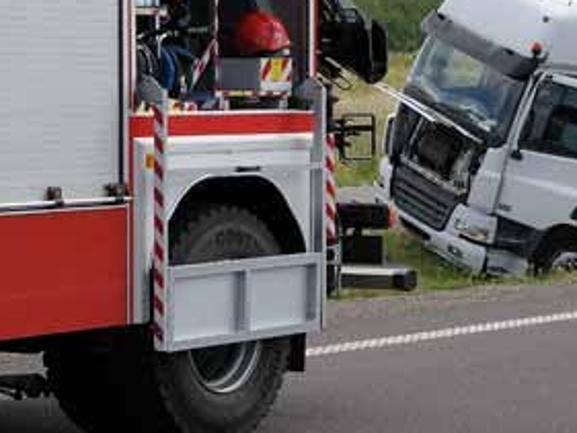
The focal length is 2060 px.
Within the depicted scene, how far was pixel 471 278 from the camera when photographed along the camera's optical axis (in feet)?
70.1

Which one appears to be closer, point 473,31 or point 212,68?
point 212,68

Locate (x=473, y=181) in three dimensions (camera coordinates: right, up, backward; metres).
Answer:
(1.93, 0.36, -21.49)

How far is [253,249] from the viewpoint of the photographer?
969 cm

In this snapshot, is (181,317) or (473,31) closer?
(181,317)

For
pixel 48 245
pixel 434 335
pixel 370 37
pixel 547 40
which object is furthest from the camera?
pixel 547 40

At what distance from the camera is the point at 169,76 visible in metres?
9.47

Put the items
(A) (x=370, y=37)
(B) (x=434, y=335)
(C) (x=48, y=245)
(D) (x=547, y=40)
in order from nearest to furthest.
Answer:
(C) (x=48, y=245), (A) (x=370, y=37), (B) (x=434, y=335), (D) (x=547, y=40)

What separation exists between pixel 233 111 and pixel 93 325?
4.09 ft

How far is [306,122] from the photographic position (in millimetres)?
9861

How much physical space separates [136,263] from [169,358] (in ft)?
1.84

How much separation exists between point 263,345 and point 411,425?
88 cm

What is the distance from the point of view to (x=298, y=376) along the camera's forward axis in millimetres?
11785

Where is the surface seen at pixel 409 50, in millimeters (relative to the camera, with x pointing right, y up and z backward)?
(2580, 3550, -43935)

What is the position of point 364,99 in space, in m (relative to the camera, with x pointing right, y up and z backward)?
(2.03, 3.13, -55.16)

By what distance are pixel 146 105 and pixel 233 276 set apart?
935mm

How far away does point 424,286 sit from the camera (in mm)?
20856

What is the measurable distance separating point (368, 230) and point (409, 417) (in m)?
11.2

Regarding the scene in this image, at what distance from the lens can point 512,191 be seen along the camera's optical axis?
69.6ft

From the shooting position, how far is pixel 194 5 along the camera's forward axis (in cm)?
985

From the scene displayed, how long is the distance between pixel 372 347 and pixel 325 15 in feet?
8.55

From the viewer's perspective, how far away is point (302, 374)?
1187 cm

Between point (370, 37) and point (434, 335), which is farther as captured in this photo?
point (434, 335)
